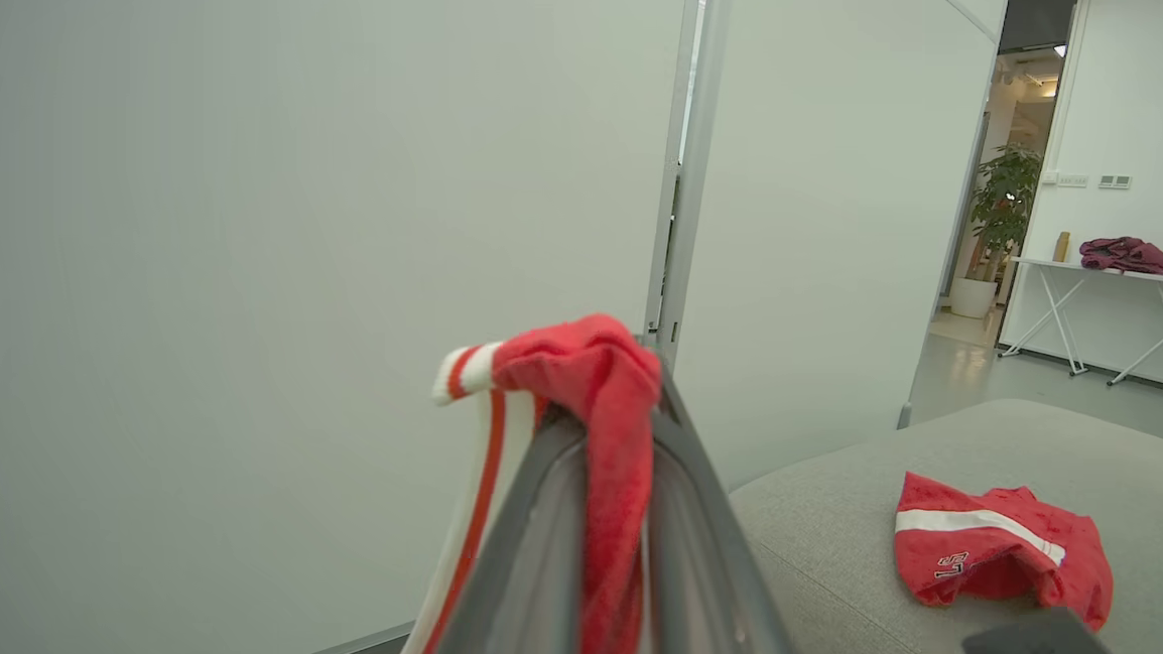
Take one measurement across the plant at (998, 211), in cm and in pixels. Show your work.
True size ≈ 113.9 cm
Edges: (982, 279), (1015, 143)
Size in the image = √((1015 − 982)² + (279 − 143)²) = 140 px
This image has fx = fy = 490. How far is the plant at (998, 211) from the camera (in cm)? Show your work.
Distance = focal length × true size ÷ size in the image = 490 × 113.9 ÷ 140 = 398.6 cm
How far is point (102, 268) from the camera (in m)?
0.412
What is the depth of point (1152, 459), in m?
0.819
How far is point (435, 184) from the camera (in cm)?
55.9
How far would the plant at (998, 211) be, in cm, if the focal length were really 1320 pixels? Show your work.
Distance = focal length × true size ÷ size in the image = 1320 × 113.9 ÷ 140 = 1073.9 cm
